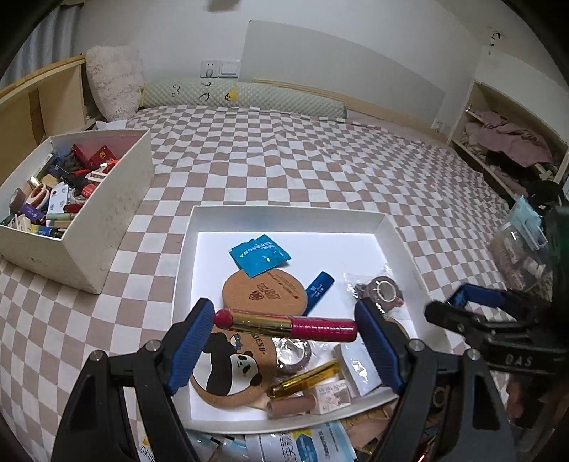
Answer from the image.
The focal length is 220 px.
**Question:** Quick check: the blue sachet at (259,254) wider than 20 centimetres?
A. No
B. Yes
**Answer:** A

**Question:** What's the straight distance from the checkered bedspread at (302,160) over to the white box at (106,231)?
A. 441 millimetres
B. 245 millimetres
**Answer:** A

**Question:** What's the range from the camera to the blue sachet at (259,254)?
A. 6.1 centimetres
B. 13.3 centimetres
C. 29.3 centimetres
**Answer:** C

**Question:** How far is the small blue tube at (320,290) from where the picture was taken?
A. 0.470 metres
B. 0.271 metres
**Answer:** B

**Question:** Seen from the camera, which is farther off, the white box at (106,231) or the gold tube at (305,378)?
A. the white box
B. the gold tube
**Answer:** A

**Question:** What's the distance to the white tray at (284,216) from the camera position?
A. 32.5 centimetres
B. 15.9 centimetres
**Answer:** A

